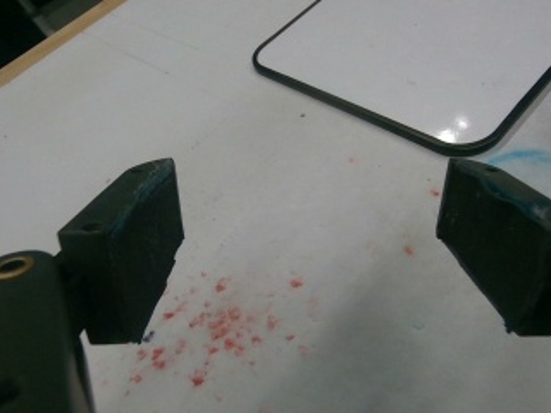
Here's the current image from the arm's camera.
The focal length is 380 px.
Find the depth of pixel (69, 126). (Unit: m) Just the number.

0.265

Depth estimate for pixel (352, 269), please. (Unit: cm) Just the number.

14.5

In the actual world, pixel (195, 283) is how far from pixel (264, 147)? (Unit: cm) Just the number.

7.9

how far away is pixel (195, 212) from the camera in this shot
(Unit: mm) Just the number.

186

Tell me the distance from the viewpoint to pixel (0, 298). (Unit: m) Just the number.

0.065

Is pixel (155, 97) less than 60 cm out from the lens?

yes

